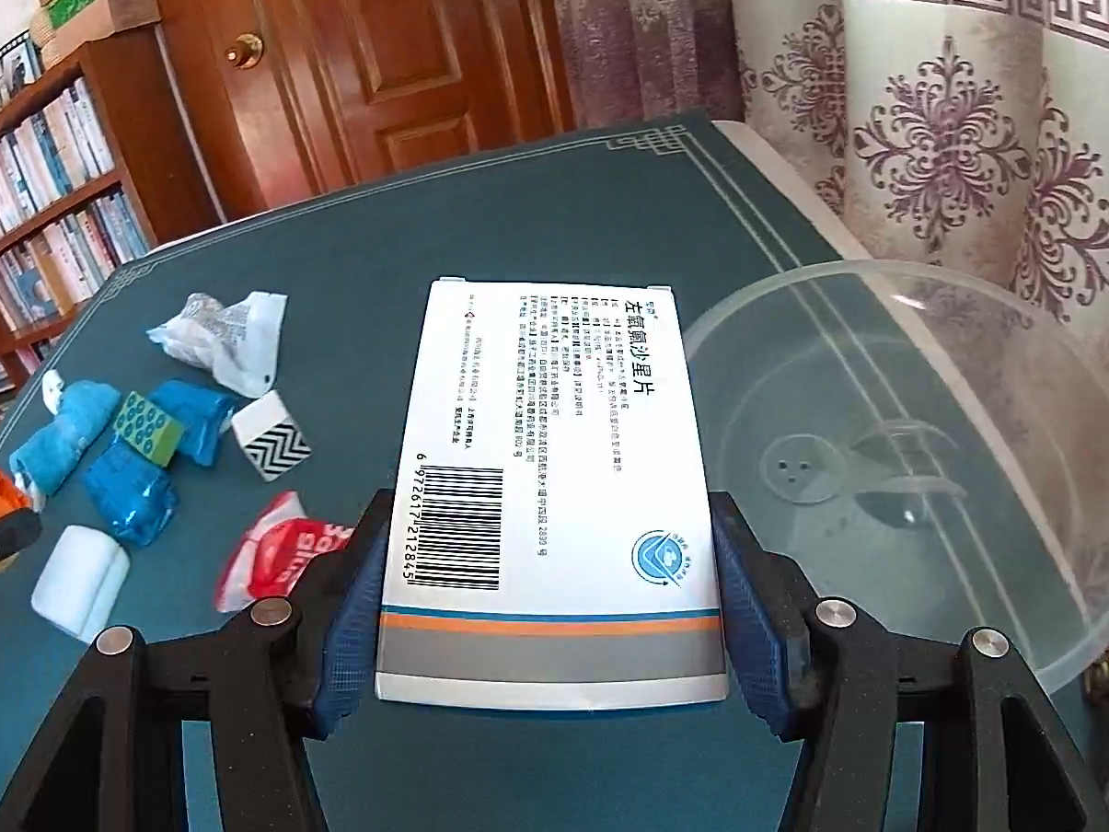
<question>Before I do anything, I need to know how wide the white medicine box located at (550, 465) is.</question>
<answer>6.2 centimetres</answer>
